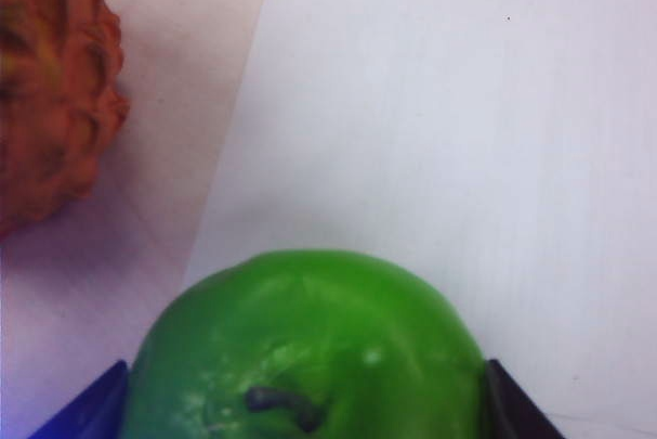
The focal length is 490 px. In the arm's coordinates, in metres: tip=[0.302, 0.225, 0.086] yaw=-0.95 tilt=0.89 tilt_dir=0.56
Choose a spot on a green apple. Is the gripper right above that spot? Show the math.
Green apple: at (309, 347)
Spot straight below the gripper: (306, 369)
Gap right in the image ≈ 0.000 m
Gap up in the image ≈ 0.004 m
Image right, in the arm's axes = (cos(yaw), sin(yaw)) = (cos(-0.95), sin(-0.95)) = (0.582, -0.813)
Image up, in the arm's axes = (-sin(yaw), cos(yaw)) = (0.813, 0.582)
Move = gap right * image right + gap up * image up = 0.000 * (0.582, -0.813) + 0.004 * (0.813, 0.582) = (0.003, 0.002) m
Goal = tip + move = (0.302, 0.225) + (0.003, 0.002) = (0.305, 0.227) m
Length of the move = sqrt(0.003^2 + 0.002^2) = 0.004 m
Lined up (within 0.02 m)? 0.004 < 0.02, so yes
